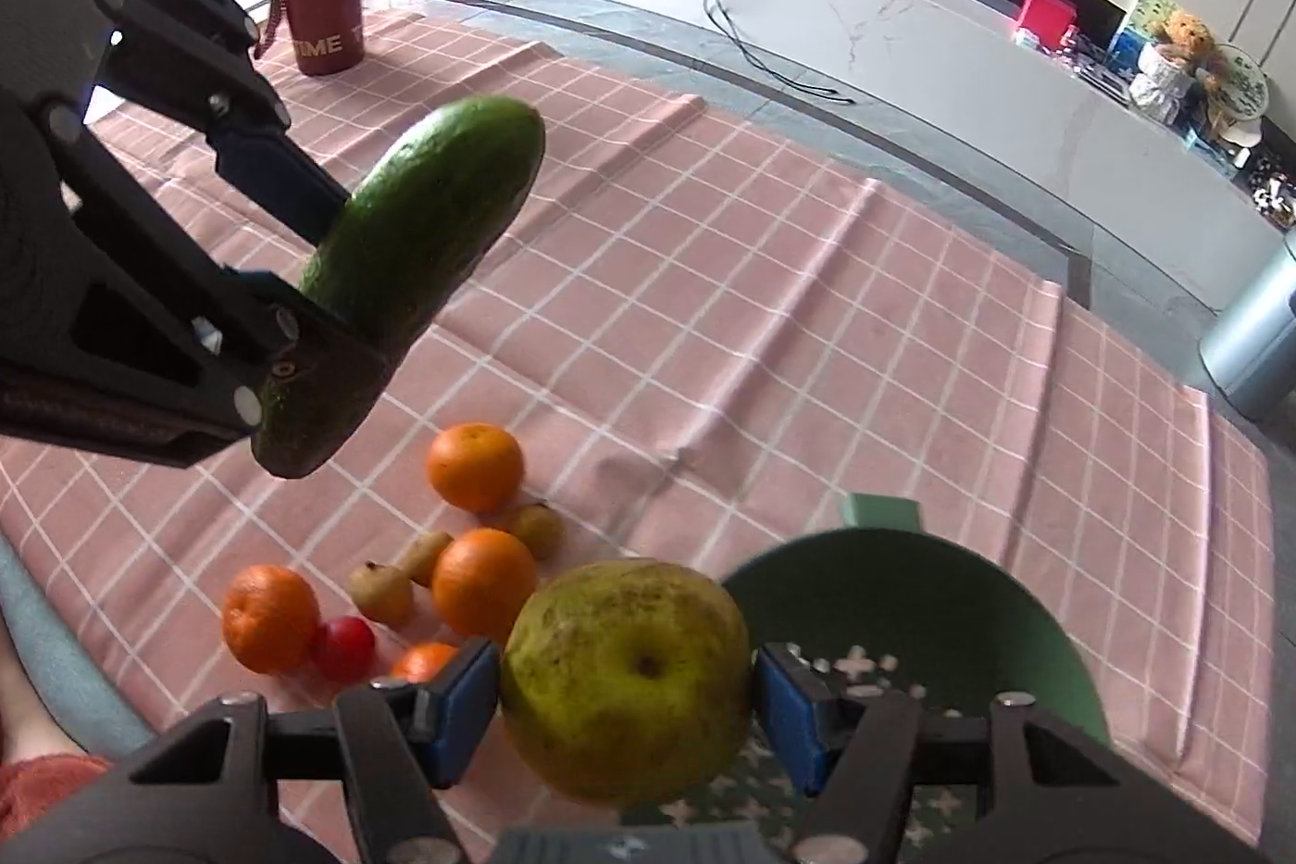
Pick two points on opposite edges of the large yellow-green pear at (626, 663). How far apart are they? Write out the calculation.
Physical size ≈ 5.0 cm
Edges: (626, 558), (626, 808)
Apparent size = 808 - 558 = 250 px
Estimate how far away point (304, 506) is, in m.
0.320
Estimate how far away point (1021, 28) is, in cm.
116.6
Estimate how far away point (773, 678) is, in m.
0.121
